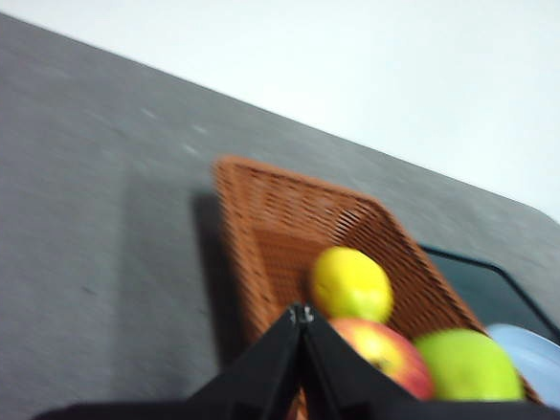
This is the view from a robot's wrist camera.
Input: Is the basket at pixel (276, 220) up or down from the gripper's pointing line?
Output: down
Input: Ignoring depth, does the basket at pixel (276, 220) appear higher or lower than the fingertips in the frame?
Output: higher
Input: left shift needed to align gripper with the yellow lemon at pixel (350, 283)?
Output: no
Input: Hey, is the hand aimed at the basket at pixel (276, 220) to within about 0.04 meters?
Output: no
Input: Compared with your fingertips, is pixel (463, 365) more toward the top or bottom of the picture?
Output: bottom
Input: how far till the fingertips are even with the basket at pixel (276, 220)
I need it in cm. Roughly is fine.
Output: 28 centimeters
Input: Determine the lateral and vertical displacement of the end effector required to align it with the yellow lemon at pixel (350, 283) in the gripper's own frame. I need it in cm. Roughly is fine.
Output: right: 4 centimeters and down: 7 centimeters
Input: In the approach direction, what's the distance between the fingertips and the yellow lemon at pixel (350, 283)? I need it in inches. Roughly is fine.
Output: 6 inches
